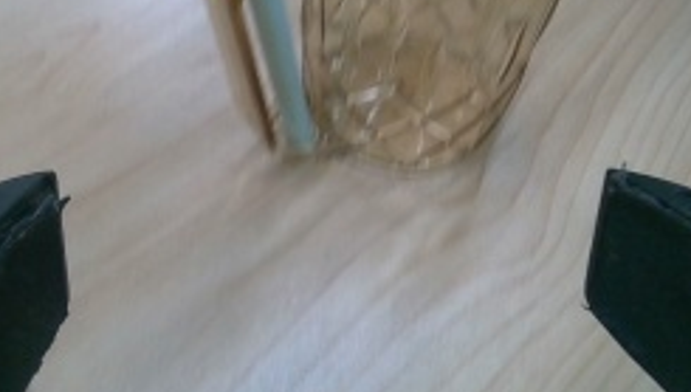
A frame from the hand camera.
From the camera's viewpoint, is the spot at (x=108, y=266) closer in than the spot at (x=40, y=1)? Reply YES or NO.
YES.

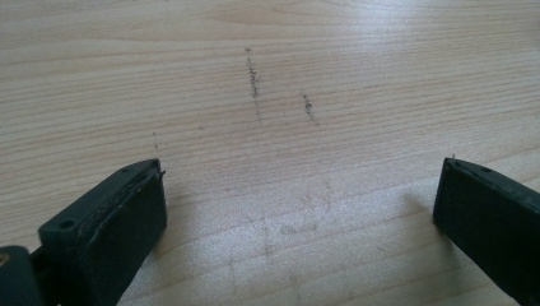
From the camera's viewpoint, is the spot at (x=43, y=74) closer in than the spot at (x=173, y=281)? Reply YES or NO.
NO.

